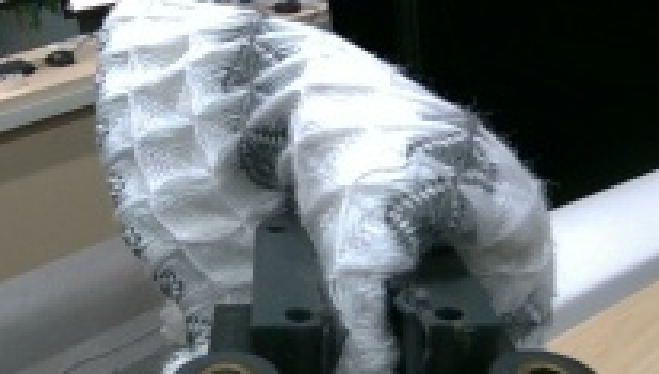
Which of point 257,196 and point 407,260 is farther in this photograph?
point 257,196

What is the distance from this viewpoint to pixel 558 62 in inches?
58.02

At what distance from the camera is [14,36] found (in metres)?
4.256

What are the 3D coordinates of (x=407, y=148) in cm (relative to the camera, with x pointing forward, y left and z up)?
(9.5, -1.0, 0.5)

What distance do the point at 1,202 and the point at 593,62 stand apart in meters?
1.309

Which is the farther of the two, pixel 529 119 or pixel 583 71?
pixel 529 119

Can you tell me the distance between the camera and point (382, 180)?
3.62 inches

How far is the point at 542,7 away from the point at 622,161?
0.352 metres

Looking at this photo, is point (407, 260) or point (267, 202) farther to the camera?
point (267, 202)

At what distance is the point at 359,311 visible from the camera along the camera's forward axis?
0.087 meters

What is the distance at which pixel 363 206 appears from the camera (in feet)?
0.298

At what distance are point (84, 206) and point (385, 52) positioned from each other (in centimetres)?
83.0

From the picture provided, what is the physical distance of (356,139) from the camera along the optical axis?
0.097 metres

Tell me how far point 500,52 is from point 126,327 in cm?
125.8

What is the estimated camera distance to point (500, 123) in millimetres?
1642

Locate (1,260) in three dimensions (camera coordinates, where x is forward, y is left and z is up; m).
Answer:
(1.590, 0.776, -0.174)

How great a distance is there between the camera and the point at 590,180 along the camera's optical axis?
1528 mm
